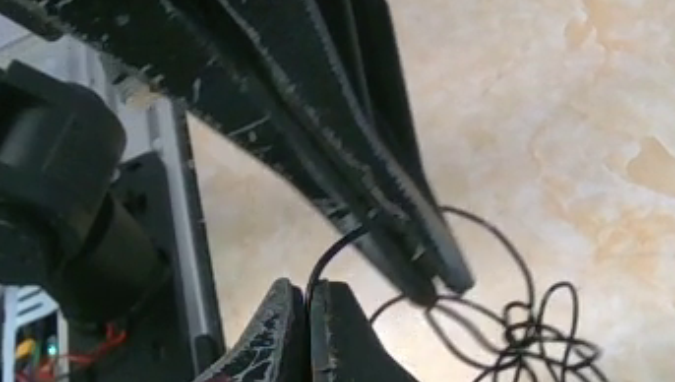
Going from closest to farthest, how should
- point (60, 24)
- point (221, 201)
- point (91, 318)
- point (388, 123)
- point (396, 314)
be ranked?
point (60, 24) < point (388, 123) < point (396, 314) < point (91, 318) < point (221, 201)

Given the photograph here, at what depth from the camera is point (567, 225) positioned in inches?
16.94

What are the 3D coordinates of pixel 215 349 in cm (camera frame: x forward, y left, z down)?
(46.3, 6.6, 8.6)

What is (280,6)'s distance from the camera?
155mm

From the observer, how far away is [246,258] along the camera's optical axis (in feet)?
1.615

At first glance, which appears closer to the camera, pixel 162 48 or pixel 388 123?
pixel 162 48

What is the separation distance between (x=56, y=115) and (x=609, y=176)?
10.97 inches

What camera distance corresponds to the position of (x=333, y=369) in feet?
0.330

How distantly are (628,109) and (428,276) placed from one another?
322 millimetres

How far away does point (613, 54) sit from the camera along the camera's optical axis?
0.489 m

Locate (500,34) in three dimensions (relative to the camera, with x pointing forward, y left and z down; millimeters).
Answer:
(530, -102, -98)

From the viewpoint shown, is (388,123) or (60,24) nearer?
(60,24)

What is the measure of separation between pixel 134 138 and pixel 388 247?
449 mm

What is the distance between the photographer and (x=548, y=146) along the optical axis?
464 mm

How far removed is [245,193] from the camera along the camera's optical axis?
526 mm

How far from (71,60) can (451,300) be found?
1.281 feet

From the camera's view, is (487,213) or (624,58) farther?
(624,58)

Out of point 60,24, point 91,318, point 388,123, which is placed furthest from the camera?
point 91,318

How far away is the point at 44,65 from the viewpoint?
675 millimetres

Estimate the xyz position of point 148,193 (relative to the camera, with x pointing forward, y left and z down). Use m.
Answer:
(0.542, 0.120, 0.002)

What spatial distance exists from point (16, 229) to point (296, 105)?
26.8 cm

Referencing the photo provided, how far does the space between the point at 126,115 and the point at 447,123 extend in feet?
0.801

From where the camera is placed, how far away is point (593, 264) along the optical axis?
41.2 cm
